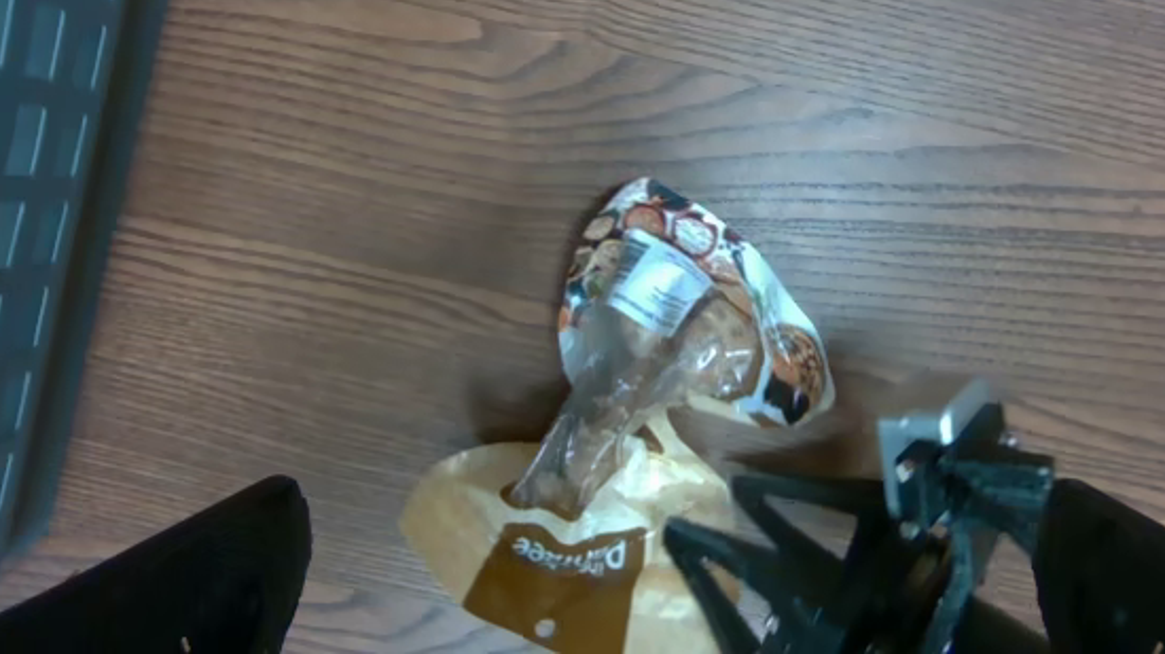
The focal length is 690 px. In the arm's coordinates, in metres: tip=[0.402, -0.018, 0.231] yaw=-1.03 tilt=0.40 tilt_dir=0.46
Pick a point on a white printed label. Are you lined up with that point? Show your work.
White printed label: pixel (661, 282)
Going straight down, the gripper lands at: (644, 330)
Offset right in the image: about 0.007 m
Offset up in the image: about 0.020 m
Image right, in the arm's axes = (cos(yaw), sin(yaw)) = (cos(-1.03), sin(-1.03)) = (0.515, -0.857)
Image up, in the arm's axes = (-sin(yaw), cos(yaw)) = (0.857, 0.515)
Move = offset right * image right + offset up * image up = 0.007 * (0.515, -0.857) + 0.020 * (0.857, 0.515) = (0.021, 0.004) m
Goal = tip + move = (0.402, -0.018) + (0.021, 0.004) = (0.423, -0.014) m
Distance to move = sqrt(0.021^2 + 0.004^2) = 0.021 m
Lined up (within 0.02 m)? 0.021 >= 0.02, so no
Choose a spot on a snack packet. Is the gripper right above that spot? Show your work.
Snack packet: pixel (534, 519)
Going straight down, the gripper lands at: (644, 330)
Offset right in the image: about -0.045 m
Offset up in the image: about -0.079 m
Image right, in the arm's axes = (cos(yaw), sin(yaw)) = (cos(-1.03), sin(-1.03)) = (0.515, -0.857)
Image up, in the arm's axes = (-sin(yaw), cos(yaw)) = (0.857, 0.515)
Move = offset right * image right + offset up * image up = -0.045 * (0.515, -0.857) + (-0.079) * (0.857, 0.515) = (-0.091, -0.002) m
Goal = tip + move = (0.402, -0.018) + (-0.091, -0.002) = (0.311, -0.020) m
Distance to move = sqrt((-0.091)^2 + (-0.002)^2) = 0.091 m
Lined up (within 0.02 m)? 0.091 >= 0.02, so no
